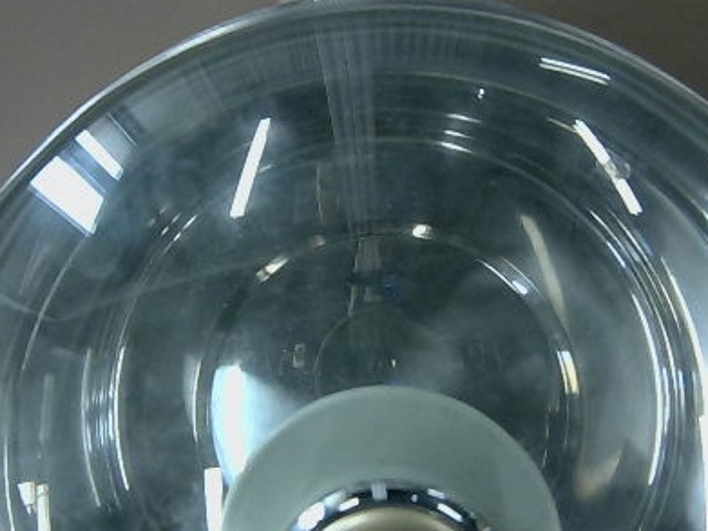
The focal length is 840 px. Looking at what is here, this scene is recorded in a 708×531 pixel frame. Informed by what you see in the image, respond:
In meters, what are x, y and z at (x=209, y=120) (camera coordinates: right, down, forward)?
(-0.038, -0.038, 0.219)

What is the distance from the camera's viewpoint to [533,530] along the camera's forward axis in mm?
159

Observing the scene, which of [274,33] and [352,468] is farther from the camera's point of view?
[274,33]

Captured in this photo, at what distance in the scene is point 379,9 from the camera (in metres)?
0.195

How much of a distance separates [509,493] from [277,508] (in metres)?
0.043

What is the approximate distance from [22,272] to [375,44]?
0.350 ft

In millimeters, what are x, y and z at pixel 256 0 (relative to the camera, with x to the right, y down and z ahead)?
(-39, -105, 329)

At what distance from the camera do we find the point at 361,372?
11.13 inches

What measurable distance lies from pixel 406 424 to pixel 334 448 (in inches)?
0.56

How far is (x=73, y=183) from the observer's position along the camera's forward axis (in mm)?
211

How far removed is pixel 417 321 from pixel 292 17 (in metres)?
0.120

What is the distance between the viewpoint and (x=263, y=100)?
219mm

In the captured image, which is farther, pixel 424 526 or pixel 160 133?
pixel 160 133

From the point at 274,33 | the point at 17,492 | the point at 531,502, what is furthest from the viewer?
the point at 17,492

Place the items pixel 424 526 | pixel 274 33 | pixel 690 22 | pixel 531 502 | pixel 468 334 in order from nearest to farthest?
1. pixel 424 526
2. pixel 531 502
3. pixel 274 33
4. pixel 468 334
5. pixel 690 22

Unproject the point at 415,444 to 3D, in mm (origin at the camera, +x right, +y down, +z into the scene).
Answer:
(11, 33, 153)

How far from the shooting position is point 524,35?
0.195 meters

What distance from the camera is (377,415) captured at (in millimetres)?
158

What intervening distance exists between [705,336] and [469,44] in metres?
0.102

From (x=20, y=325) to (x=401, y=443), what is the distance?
11.8 cm

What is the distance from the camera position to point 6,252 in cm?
20.8

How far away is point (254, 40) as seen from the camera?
201mm
